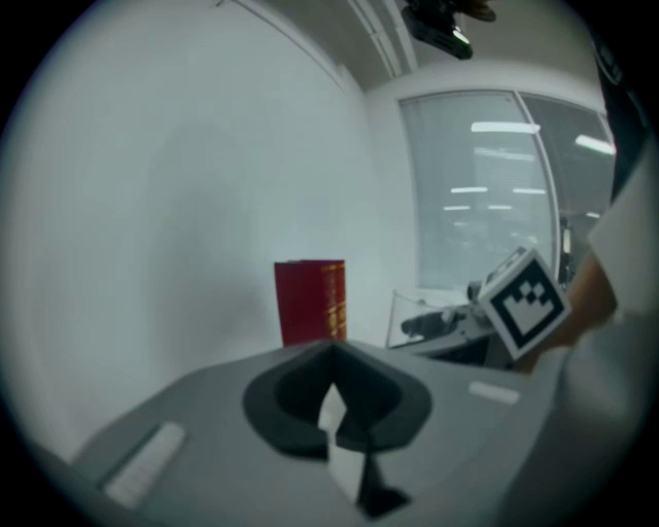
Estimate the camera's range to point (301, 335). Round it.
It's roughly 15 in from the lens.
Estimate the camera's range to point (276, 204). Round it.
It's roughly 16 in from the lens.
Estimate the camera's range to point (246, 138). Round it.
It's roughly 12 in from the lens.
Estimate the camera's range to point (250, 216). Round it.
It's roughly 14 in from the lens.
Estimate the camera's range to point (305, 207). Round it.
It's roughly 20 in from the lens.
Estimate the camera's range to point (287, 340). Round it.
It's roughly 16 in from the lens.
